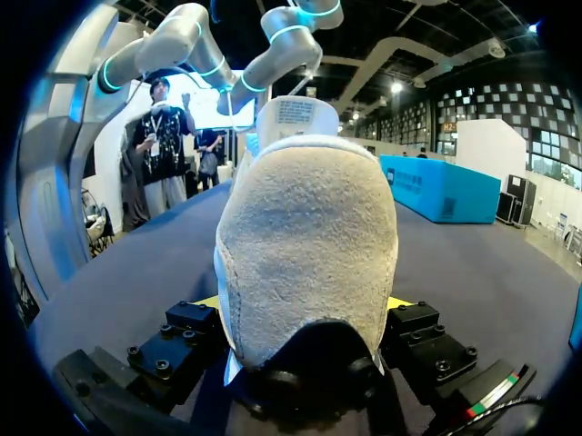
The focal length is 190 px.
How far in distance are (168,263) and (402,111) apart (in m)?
7.286

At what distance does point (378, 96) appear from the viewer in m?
5.303

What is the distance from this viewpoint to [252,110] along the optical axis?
5.288ft

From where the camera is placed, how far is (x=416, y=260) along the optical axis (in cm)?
22.0

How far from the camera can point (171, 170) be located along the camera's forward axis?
1172 mm

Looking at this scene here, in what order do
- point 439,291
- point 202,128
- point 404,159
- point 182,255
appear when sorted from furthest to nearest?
point 202,128, point 404,159, point 182,255, point 439,291

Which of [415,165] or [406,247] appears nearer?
[406,247]

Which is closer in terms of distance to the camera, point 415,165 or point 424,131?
point 415,165

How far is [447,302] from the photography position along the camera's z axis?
0.139 m

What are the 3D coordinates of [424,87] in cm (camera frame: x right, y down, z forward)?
(396.4, -446.6, 415.1)

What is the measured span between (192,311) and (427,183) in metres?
0.489

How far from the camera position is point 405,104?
4.981 meters

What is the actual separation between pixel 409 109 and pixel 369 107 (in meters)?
1.463

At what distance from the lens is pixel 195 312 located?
0.070 metres

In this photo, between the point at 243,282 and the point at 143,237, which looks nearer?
the point at 243,282

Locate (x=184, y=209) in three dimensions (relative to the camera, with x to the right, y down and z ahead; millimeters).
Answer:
(-294, -34, 405)

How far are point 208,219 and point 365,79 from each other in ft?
21.116

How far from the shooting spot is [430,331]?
0.059 metres

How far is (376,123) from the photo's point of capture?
5.865m

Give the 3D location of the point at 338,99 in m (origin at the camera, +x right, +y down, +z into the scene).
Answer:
(1.294, -4.570, 5.911)

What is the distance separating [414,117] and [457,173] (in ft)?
21.893

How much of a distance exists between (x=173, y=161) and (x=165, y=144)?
15.1cm

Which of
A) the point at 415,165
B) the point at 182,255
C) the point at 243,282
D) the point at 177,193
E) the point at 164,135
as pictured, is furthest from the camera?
the point at 177,193
